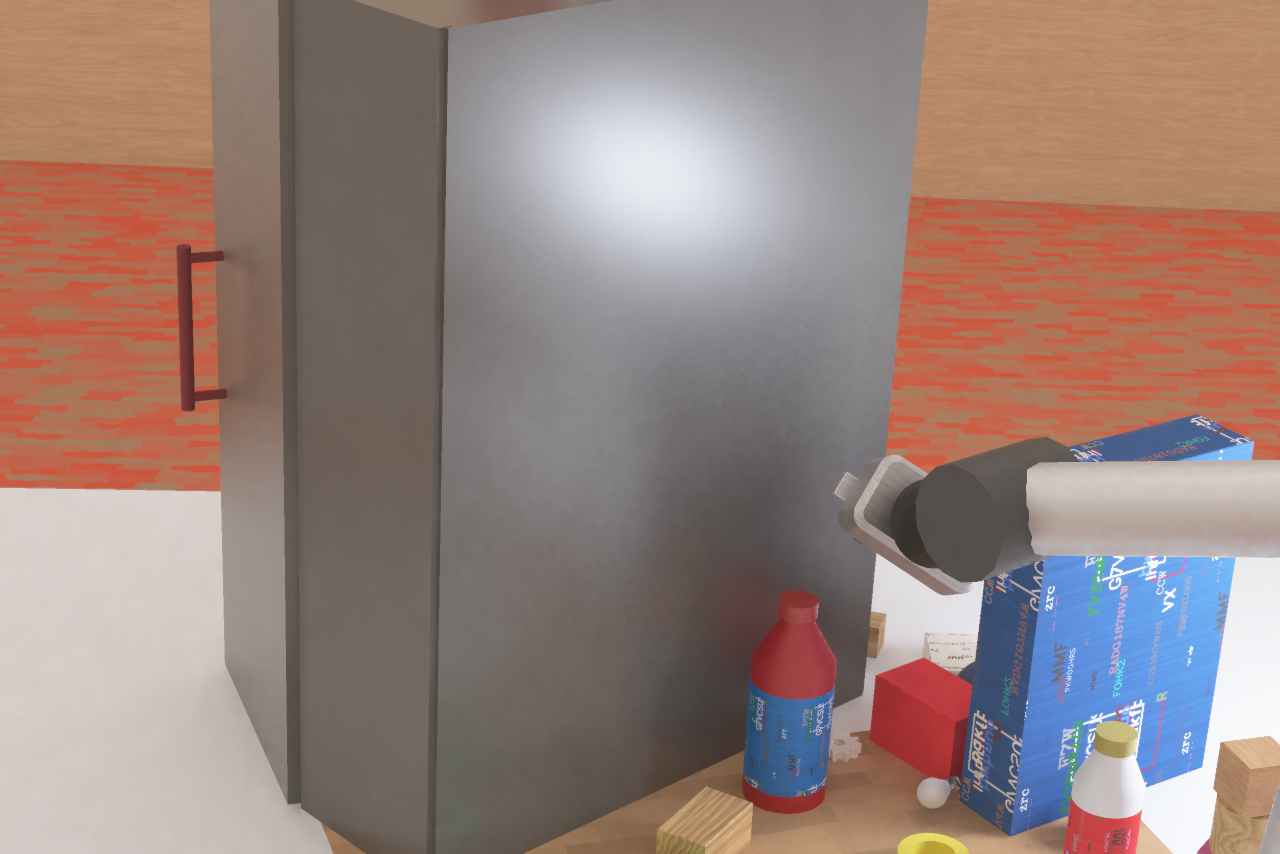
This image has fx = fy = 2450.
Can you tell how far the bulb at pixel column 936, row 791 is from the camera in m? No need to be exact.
~1.9 meters.

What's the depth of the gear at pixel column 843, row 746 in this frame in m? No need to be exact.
~2.0 meters.

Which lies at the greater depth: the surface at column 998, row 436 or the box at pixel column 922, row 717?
The surface at column 998, row 436.

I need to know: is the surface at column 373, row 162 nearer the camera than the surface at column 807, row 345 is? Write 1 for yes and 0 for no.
1

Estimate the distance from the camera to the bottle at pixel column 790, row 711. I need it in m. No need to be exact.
~1.9 meters.

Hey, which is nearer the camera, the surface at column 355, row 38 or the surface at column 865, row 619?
The surface at column 355, row 38.

